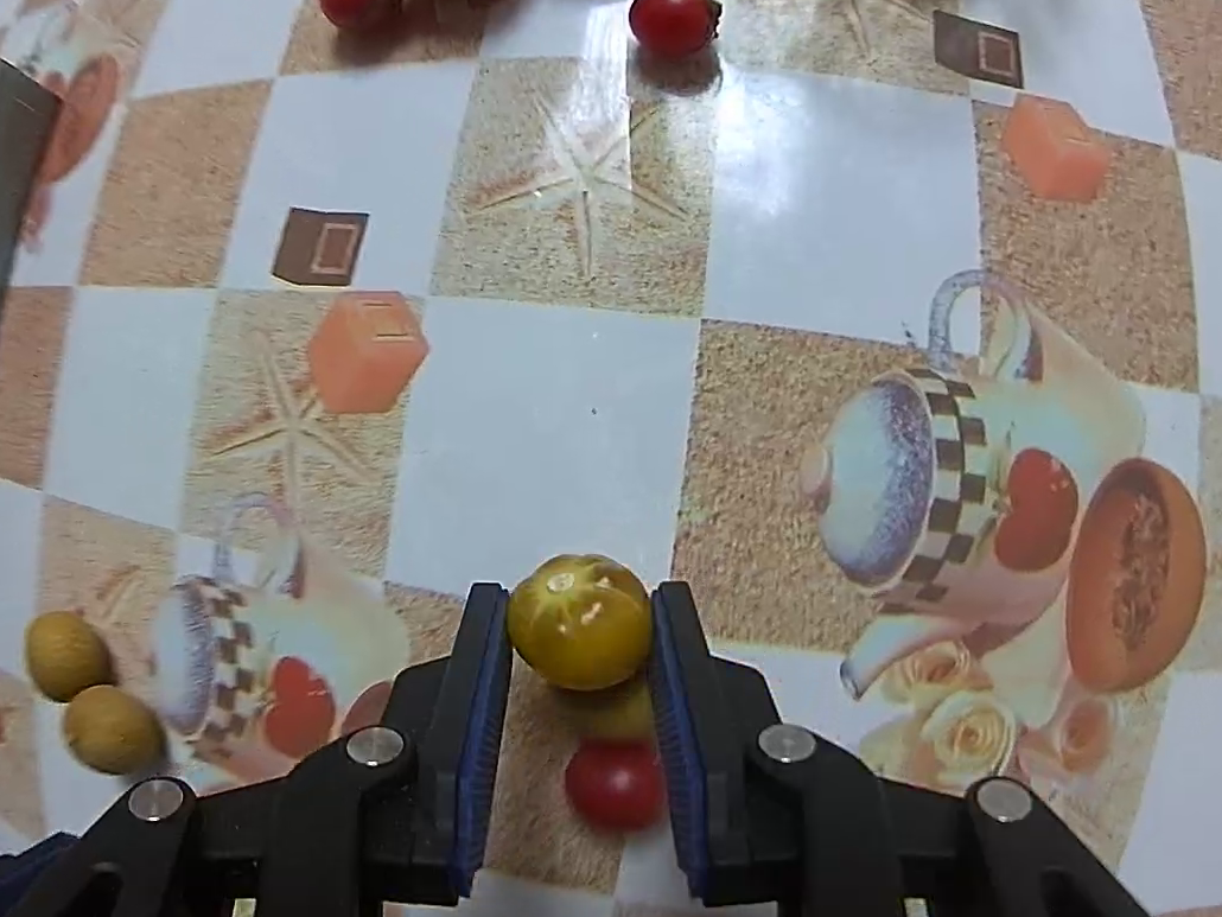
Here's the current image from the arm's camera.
### Which vertical direction in the image is the red cherry tomato at (616, 784) from the ribbed yellow tomato at (577, 612)? Pick up or down.
A) down
B) up
A

### Does the ribbed yellow tomato at (577, 612) have a width larger than 0.36 in?
A) Yes
B) No
A

